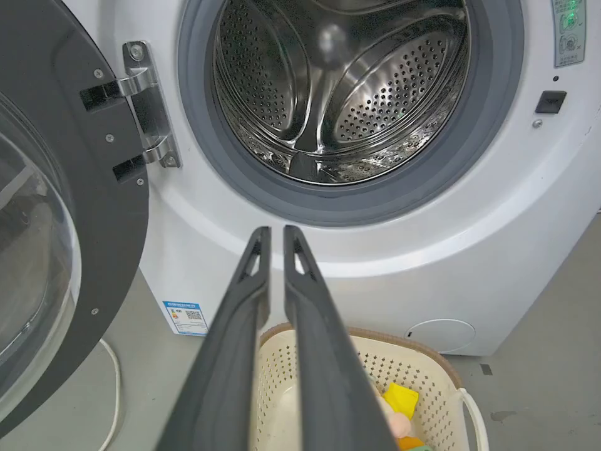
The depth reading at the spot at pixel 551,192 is 33.9 centimetres.
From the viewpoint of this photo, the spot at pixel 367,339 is 47.7 centimetres away.
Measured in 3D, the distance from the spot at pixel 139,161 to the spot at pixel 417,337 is 51.3 centimetres.
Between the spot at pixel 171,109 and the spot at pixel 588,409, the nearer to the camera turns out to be the spot at pixel 171,109.
